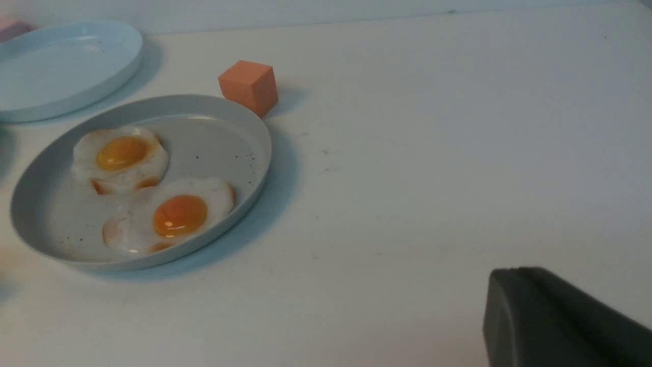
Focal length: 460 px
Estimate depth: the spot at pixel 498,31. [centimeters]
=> 49.8
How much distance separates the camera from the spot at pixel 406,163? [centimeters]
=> 35.4
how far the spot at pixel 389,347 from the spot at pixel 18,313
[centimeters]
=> 22.3
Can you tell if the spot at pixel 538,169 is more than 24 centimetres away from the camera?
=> Yes
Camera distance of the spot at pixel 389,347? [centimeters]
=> 24.7
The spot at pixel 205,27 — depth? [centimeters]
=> 55.2
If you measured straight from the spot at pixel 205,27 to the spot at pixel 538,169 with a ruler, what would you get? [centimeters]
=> 41.2
